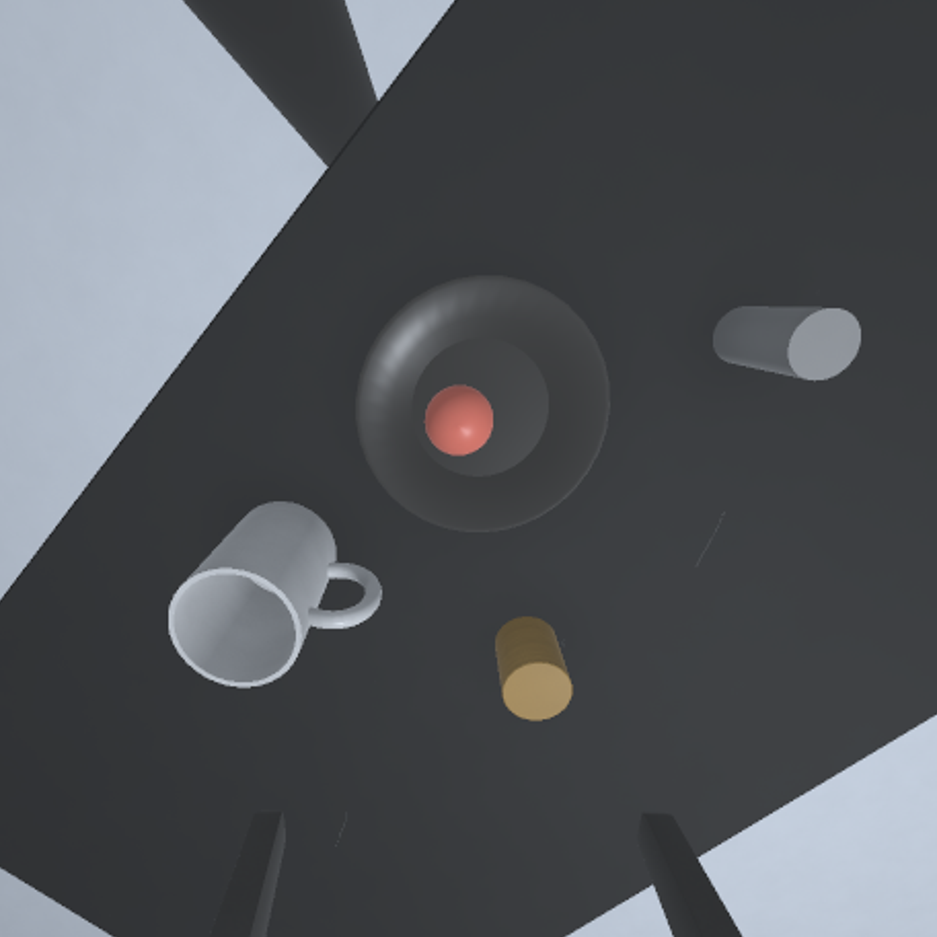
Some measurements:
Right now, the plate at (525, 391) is 30.2 cm from the gripper tips.
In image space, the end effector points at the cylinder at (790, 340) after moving up.
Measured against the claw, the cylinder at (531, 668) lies right.
